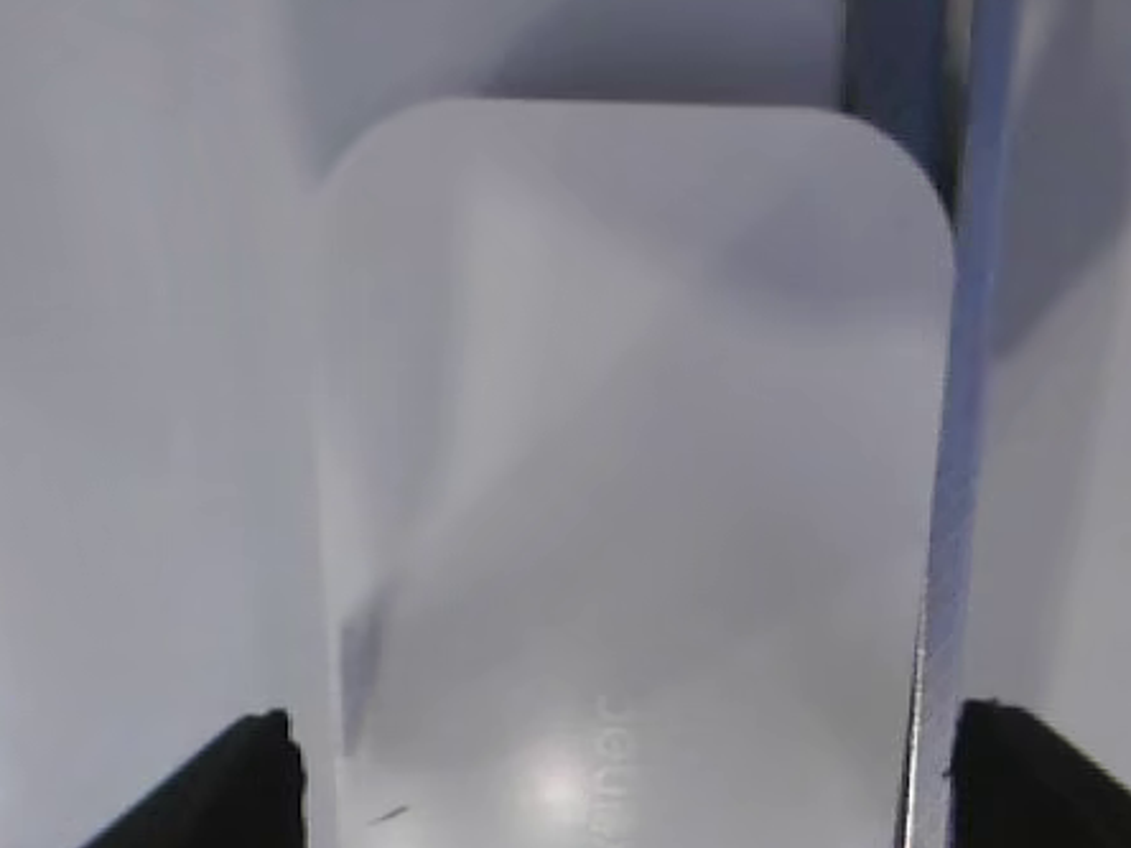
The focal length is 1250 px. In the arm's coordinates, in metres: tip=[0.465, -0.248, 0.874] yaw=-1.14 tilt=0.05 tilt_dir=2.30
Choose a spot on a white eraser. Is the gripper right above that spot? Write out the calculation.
White eraser: at (627, 602)
Spot straight below the gripper: (624, 714)
Gap right in the picture ~ 0.000 m
Gap up in the picture ~ 0.013 m
Picture right, in the arm's axes = (cos(yaw), sin(yaw)) = (cos(-1.14), sin(-1.14)) = (0.418, -0.909)
Picture up, in the arm's axes = (-sin(yaw), cos(yaw)) = (0.909, 0.418)
Move = gap right * picture right + gap up * picture up = 0.000 * (0.418, -0.909) + 0.013 * (0.909, 0.418) = (0.012, 0.005) m
Target = tip + move = (0.465, -0.248) + (0.012, 0.005) = (0.477, -0.243) m
Distance to move = sqrt(0.012**2 + 0.005**2) = 0.013 m
Lined up (within 0.02 m)? 0.013 < 0.02, so yes
